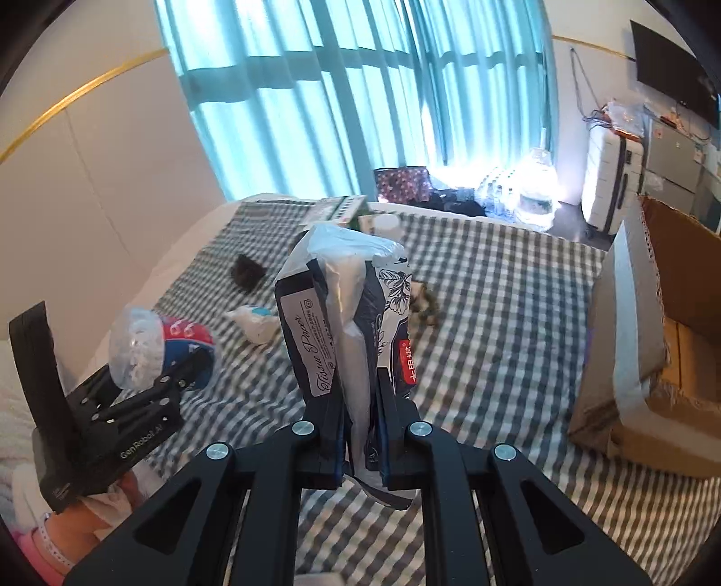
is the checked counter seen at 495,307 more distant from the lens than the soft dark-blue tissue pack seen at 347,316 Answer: yes
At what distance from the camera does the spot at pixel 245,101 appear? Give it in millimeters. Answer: 678 mm, roughly.
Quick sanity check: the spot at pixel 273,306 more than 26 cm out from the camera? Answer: yes
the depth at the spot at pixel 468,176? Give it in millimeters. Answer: Around 1688 mm.
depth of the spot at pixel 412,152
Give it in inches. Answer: 64.5 in or so.
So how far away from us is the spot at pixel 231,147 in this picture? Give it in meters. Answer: 0.751 m.
